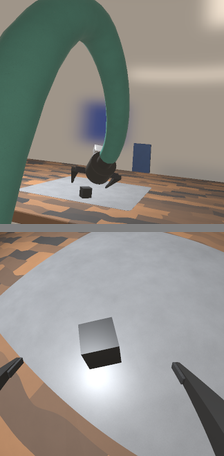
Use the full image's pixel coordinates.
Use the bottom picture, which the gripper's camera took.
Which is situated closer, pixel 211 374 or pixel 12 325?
pixel 211 374

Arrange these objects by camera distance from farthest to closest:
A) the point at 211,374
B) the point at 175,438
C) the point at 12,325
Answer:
1. the point at 12,325
2. the point at 211,374
3. the point at 175,438

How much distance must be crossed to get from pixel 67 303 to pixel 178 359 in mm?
157

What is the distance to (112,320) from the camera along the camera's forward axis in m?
0.146

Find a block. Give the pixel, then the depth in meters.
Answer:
[99,343], 0.135 meters

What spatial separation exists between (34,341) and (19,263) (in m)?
0.268

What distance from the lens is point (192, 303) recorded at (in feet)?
0.621

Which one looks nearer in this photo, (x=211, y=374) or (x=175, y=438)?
(x=175, y=438)

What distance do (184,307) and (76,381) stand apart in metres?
0.153

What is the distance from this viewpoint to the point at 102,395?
0.144m

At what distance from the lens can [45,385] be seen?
15.5 cm

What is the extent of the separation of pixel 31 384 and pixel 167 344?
0.497ft

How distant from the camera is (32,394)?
5.90 inches

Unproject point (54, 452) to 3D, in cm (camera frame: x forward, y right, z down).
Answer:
(11.9, -5.1, 9.9)

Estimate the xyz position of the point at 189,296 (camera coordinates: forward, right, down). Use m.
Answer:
(0.197, 0.106, -0.064)

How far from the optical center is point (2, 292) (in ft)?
0.848

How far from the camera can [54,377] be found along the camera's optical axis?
0.158 metres

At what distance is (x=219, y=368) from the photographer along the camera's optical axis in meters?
0.142
